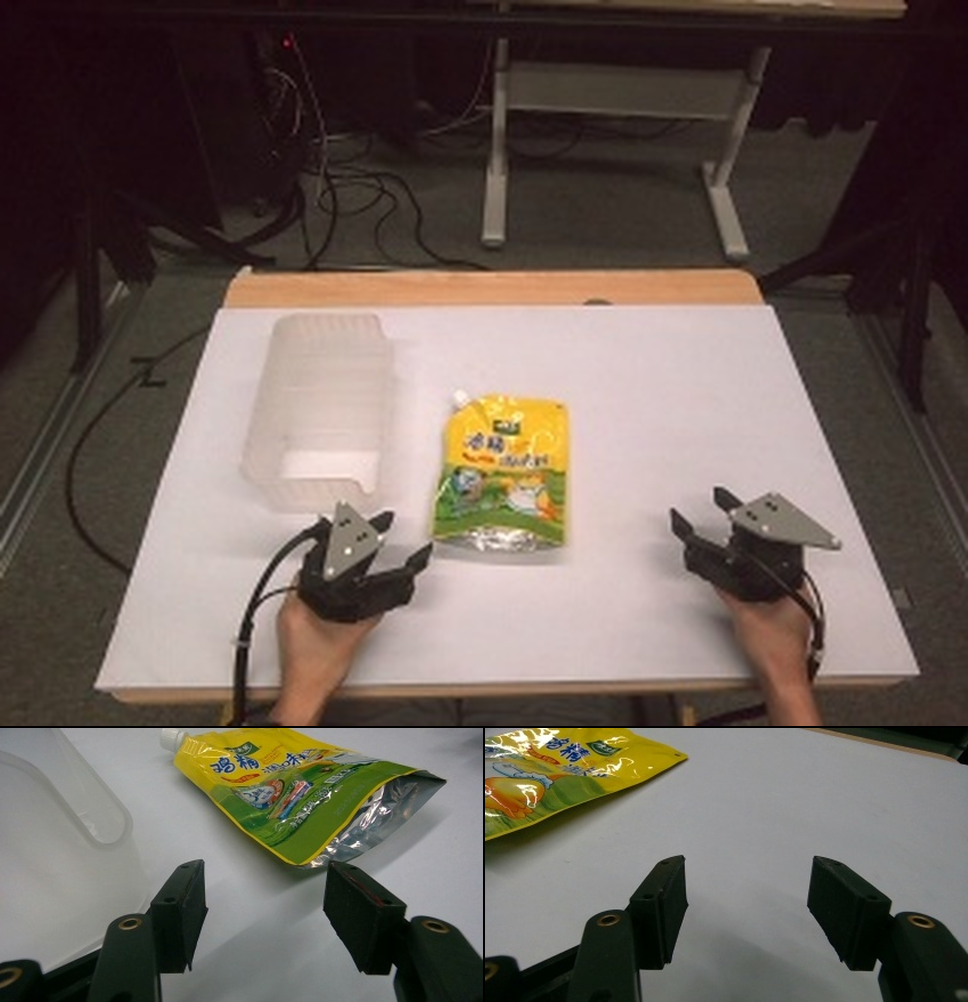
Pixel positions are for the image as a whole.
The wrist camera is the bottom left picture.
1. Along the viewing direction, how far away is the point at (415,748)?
About 25.4 cm.
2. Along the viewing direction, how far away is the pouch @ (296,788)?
About 16.7 cm.
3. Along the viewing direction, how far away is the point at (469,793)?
About 20.1 cm.
